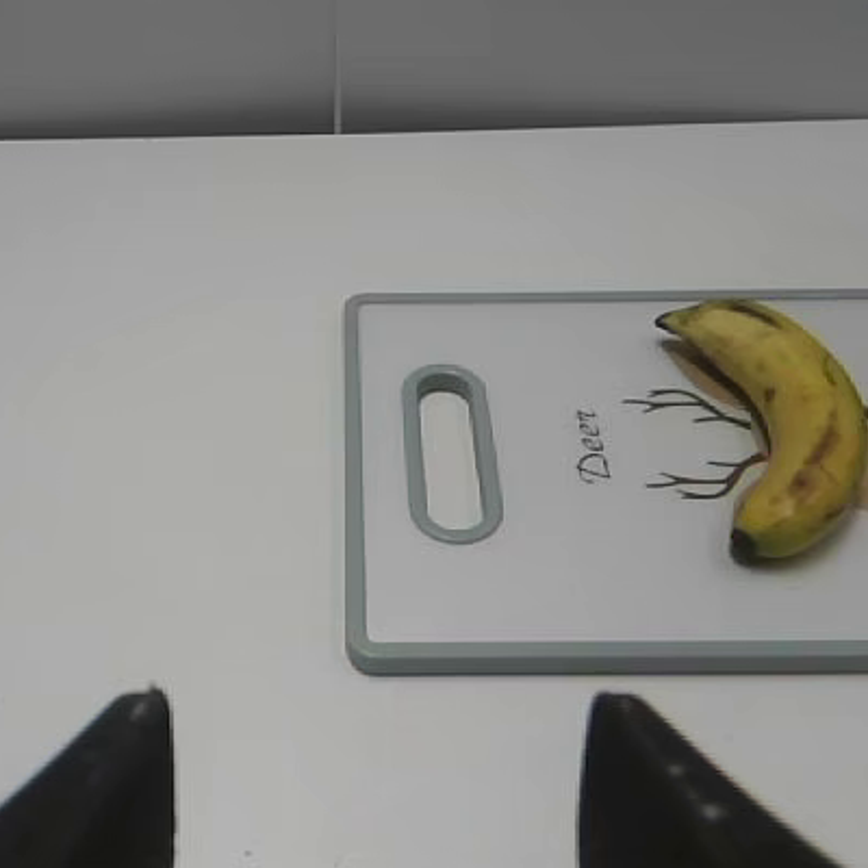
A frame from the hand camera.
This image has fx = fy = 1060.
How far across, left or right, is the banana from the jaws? Around 18.4 centimetres right.
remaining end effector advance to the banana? 33.0 centimetres forward.
